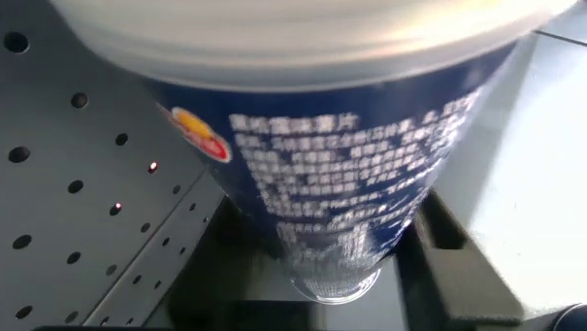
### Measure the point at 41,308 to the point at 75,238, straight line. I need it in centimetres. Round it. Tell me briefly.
Taking depth into account, the point at 41,308 and the point at 75,238 are 3 centimetres apart.

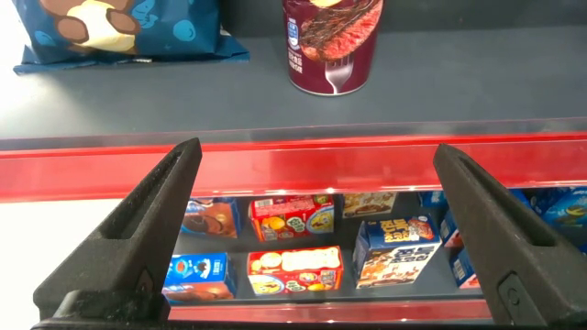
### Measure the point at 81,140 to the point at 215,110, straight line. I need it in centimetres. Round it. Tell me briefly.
Taking depth into account, the point at 81,140 and the point at 215,110 are 9 centimetres apart.

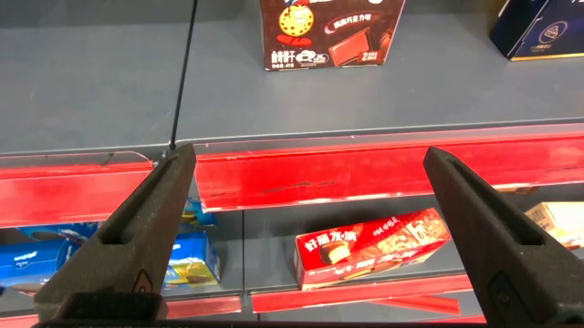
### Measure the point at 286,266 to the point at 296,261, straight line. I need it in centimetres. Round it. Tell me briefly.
Taking depth into account, the point at 286,266 and the point at 296,261 are 6 centimetres apart.

